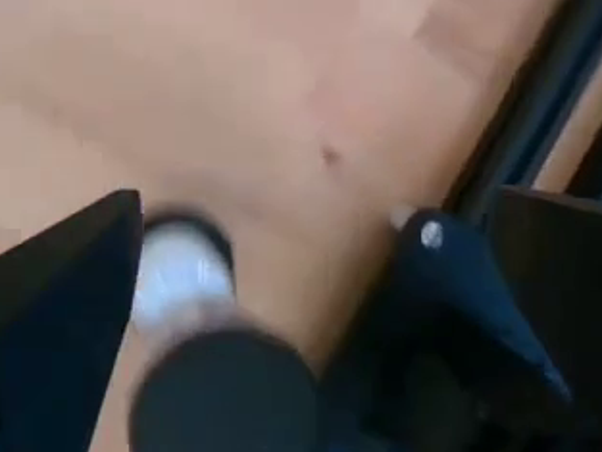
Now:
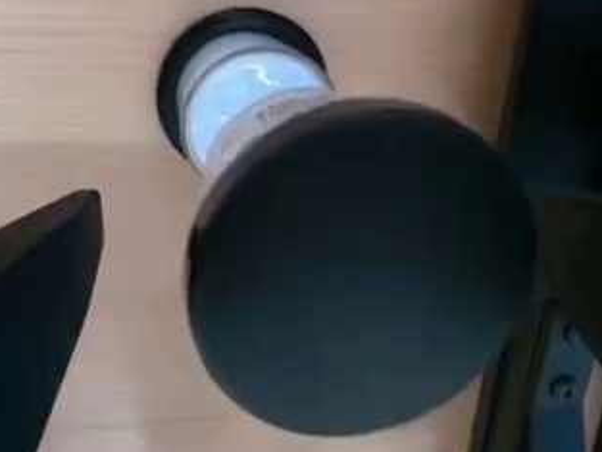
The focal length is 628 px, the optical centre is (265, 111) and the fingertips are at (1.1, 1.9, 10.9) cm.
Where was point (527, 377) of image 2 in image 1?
out of view
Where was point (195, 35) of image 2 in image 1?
[168, 221]
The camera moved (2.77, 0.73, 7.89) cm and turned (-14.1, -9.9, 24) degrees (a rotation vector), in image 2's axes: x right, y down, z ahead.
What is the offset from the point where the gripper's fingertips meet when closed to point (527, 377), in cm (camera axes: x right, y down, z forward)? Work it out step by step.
Match in image 1: out of view, so can't triangulate
Depth by eye ~ 19.8 cm
Right of the camera ~ 8.4 cm
Down from the camera ~ 8.5 cm
From the fingertips = (right, down, depth) - fingertips = (8.4, 8.5, 19.8) - (1.1, 1.9, 10.9) = (7.3, 6.6, 8.9) cm
Between the fingers? no
